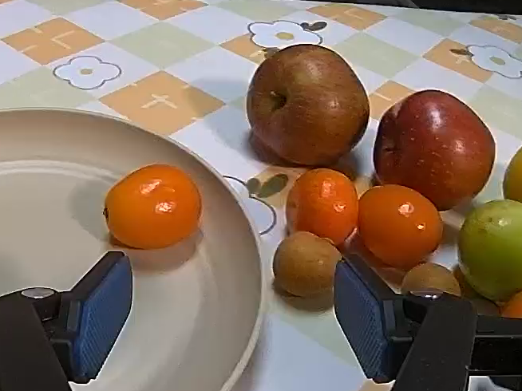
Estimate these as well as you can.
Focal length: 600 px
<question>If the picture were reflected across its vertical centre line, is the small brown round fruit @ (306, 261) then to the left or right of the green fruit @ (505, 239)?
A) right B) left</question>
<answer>A)</answer>
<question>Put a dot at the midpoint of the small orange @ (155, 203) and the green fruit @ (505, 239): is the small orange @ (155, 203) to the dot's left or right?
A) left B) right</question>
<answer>A)</answer>
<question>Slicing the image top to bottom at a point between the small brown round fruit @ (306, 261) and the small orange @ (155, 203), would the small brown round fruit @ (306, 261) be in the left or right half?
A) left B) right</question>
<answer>B)</answer>
